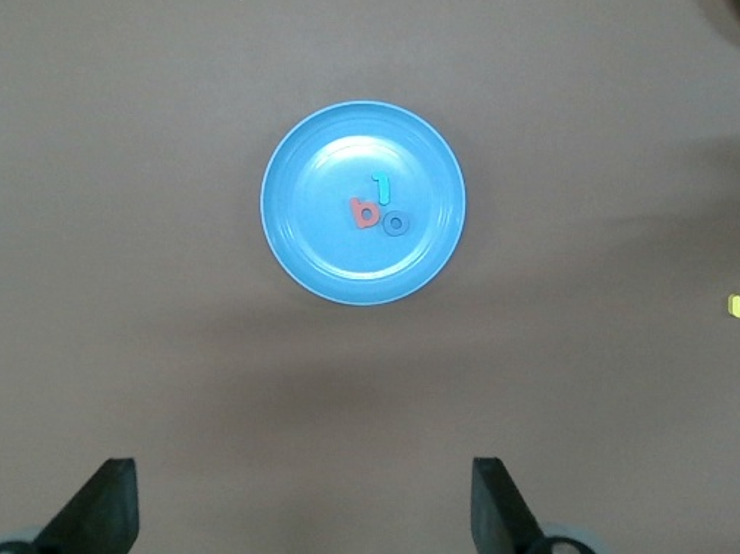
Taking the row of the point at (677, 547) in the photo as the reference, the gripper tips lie above it.
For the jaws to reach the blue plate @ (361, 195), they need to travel 29 mm right, 88 mm up and 408 mm forward.
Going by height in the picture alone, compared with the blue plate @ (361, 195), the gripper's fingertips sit lower.
